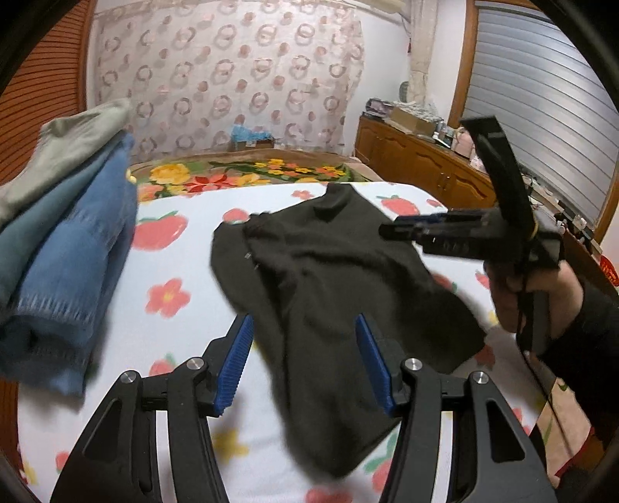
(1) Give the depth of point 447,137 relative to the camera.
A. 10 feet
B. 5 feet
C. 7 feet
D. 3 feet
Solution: B
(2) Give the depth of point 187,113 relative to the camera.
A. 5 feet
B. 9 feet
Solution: A
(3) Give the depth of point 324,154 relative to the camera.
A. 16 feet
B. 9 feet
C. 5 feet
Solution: C
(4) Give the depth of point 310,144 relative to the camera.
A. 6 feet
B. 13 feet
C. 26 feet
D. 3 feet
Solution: A
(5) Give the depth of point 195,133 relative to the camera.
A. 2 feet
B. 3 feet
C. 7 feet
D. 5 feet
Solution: D
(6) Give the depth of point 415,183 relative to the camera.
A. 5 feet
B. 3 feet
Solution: A
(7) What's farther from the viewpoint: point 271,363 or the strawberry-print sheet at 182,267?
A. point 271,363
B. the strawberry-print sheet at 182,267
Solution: B
